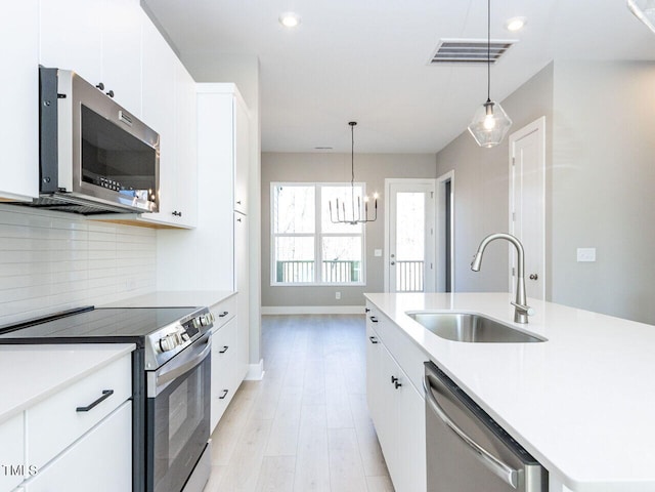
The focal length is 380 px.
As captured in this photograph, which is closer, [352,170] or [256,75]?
[256,75]

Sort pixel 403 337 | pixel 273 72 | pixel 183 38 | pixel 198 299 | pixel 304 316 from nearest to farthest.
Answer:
pixel 403 337 → pixel 198 299 → pixel 183 38 → pixel 273 72 → pixel 304 316

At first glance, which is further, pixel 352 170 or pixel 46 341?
pixel 352 170

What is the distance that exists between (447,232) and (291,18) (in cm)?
494

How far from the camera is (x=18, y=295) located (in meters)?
1.54

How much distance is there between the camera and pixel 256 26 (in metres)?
2.87

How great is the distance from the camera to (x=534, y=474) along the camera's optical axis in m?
0.64

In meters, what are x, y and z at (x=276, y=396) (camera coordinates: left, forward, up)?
(0.41, 3.09, -1.21)

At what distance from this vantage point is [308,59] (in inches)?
133

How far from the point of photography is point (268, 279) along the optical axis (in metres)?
6.73

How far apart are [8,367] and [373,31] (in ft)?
9.77

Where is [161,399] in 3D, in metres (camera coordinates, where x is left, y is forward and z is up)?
(0.60, 1.37, -0.55)

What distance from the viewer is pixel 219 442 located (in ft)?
7.74

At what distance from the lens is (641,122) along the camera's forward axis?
3361 mm

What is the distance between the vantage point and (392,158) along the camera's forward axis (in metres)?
6.80

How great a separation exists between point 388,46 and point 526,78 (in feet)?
5.15

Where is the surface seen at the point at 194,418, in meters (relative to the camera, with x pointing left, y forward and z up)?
(0.61, 1.77, -0.80)

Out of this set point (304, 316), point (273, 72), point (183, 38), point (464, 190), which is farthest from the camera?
point (304, 316)

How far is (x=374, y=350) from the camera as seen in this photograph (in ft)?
7.47

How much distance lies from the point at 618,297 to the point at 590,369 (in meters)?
3.05

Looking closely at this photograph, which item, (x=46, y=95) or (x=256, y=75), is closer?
(x=46, y=95)

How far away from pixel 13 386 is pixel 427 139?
5.90 metres

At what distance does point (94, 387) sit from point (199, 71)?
306 centimetres
